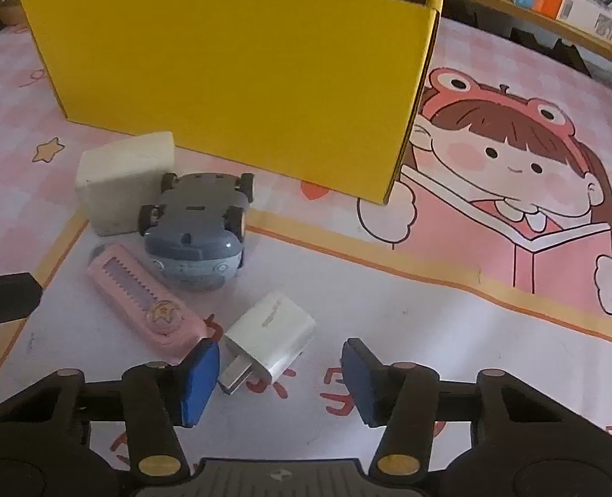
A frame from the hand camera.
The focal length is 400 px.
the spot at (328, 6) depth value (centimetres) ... 13.8
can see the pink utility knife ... Yes
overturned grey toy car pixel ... (197, 232)
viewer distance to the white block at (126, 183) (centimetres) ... 18.1
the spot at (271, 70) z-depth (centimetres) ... 17.3
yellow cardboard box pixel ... (238, 68)
